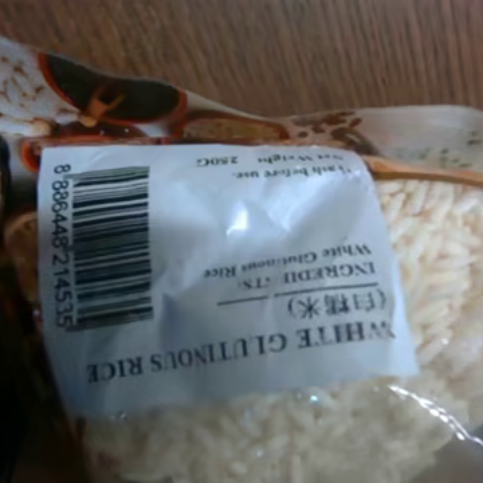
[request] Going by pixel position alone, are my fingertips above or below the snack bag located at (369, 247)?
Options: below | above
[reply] below
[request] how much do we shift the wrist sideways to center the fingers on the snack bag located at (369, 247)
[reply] 0.017 m right
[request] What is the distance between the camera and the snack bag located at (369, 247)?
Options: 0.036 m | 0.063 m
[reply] 0.063 m
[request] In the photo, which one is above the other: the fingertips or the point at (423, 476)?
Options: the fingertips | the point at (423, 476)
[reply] the fingertips
